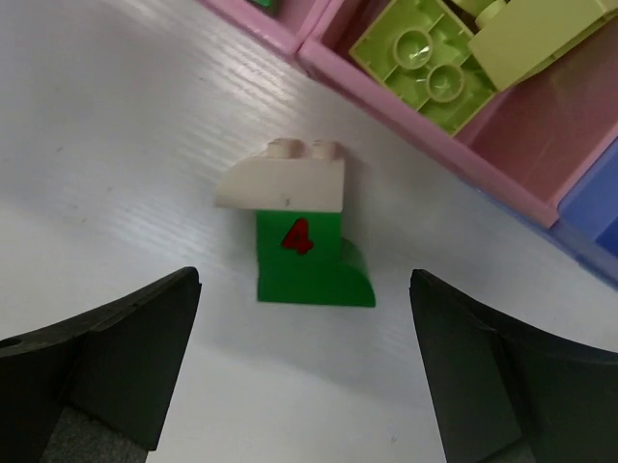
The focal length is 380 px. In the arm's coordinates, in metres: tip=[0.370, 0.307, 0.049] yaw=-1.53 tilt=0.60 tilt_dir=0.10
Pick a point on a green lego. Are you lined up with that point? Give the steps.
Green lego: at (412, 50)
Spot straight below the gripper: (302, 277)
Gap right in the image ≈ 0.038 m
Gap up in the image ≈ 0.083 m
Image right, in the arm's axes = (cos(yaw), sin(yaw)) = (cos(-1.53), sin(-1.53)) = (0.041, -0.999)
Image up, in the arm's axes = (-sin(yaw), cos(yaw)) = (0.999, 0.041)
Move = gap right × image right + gap up × image up = 0.038 × (0.041, -0.999) + 0.083 × (0.999, 0.041) = (0.084, -0.035) m
Target = tip + move = (0.370, 0.307) + (0.084, -0.035) = (0.454, 0.272) m
Distance to move = √(0.084² + (-0.035)²) = 0.091 m
Lined up (within 0.02 m)? 0.091 ≥ 0.02, so no
